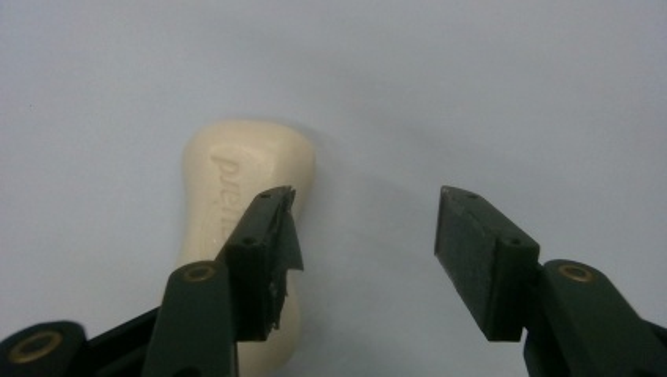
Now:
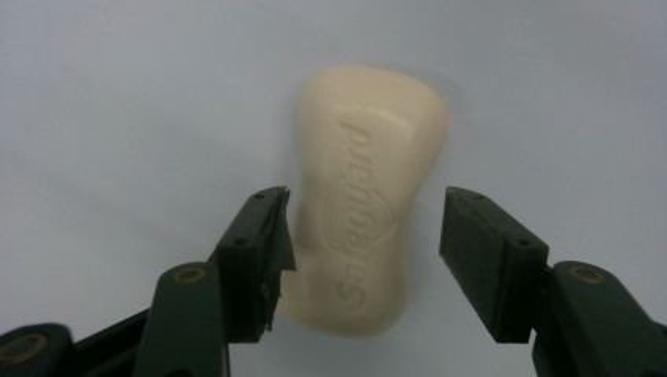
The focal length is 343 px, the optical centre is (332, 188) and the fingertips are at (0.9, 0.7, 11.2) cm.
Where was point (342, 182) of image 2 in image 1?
[215, 207]
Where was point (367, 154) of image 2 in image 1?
[236, 181]
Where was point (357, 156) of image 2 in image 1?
[228, 183]
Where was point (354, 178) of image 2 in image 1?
[226, 202]
